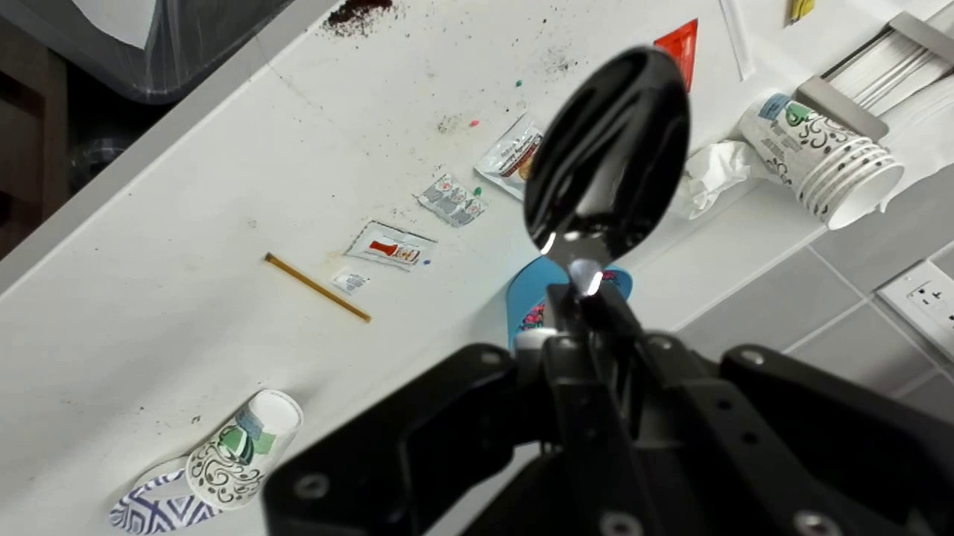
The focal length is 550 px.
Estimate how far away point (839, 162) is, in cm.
54.3
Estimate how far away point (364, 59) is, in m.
0.377
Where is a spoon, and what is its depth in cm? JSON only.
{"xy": [611, 155], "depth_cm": 15.3}
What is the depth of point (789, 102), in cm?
60.4
